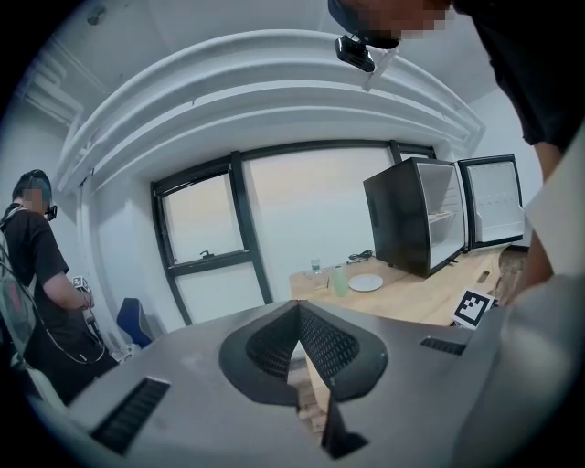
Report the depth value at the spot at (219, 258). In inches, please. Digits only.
42.4
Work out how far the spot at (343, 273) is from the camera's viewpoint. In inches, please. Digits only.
20.0
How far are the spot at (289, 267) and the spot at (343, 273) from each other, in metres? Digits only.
0.727
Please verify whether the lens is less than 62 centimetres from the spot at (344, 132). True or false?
False
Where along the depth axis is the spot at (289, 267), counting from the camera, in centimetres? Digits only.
118.2
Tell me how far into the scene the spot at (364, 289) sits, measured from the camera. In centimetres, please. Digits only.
50.6
